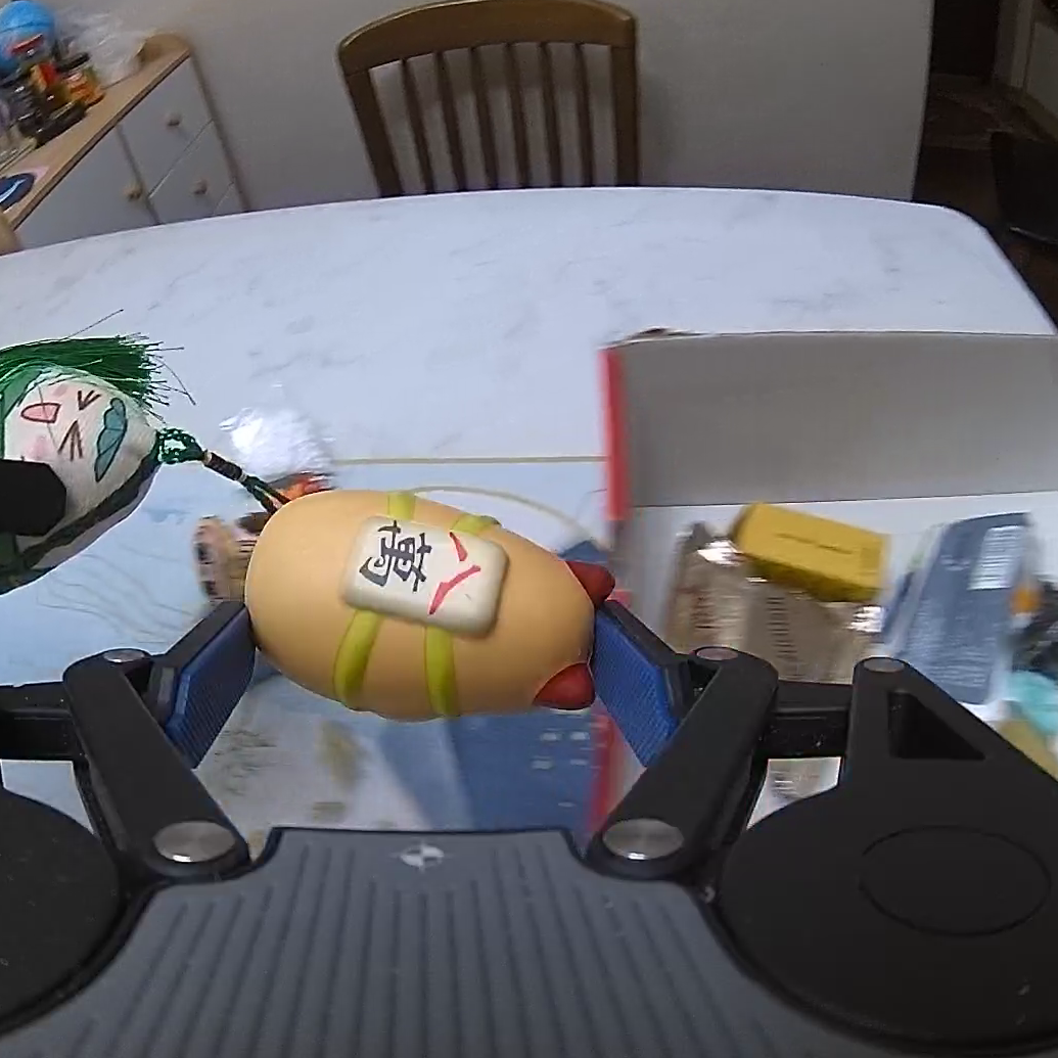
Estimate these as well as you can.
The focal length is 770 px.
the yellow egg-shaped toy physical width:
4.1 cm
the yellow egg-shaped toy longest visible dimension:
6.4 cm
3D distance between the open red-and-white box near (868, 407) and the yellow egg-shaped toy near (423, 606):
28.0 cm
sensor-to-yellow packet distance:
30.7 cm
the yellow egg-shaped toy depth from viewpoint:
12.8 cm
